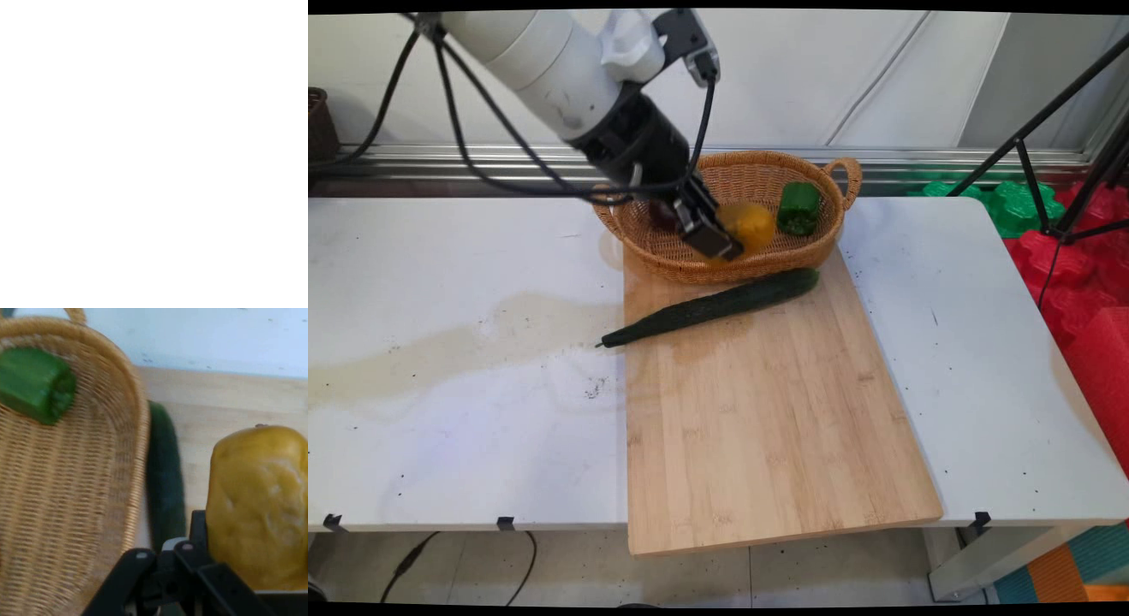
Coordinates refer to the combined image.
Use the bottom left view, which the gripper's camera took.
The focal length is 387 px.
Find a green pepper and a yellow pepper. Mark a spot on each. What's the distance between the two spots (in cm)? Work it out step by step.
Green pepper: pixel (34, 384), depth ≈ 39.3 cm
Yellow pepper: pixel (263, 503), depth ≈ 15.2 cm
Gap in the image plane ≈ 20.6 cm
Depth gap = 39.3 − 15.2 = 24.1 cm
Straight-line distance = √(gap in the image plane² + depth gap²) = √(20.6² + 24.1²) = 31.7 cm
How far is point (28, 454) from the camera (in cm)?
43.5
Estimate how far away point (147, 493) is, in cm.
40.0
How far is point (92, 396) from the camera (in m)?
0.453
